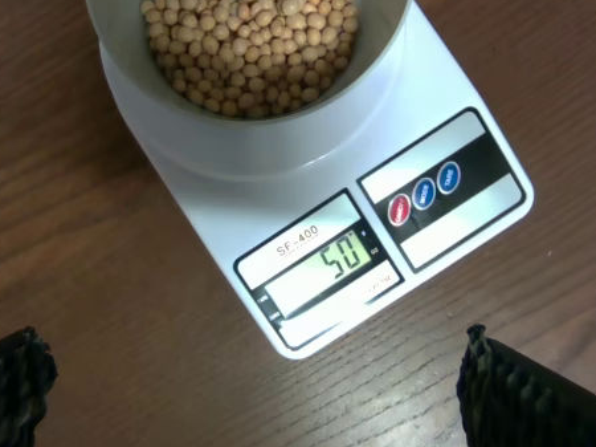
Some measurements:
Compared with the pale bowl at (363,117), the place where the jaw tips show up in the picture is lower.
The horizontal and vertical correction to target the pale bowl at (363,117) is 0.048 m right and 0.024 m up.
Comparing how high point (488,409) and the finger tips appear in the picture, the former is lower.
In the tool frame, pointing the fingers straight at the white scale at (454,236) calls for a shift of 0.098 m right and 0.033 m down.
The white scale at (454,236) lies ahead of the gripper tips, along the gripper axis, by 0.114 m.
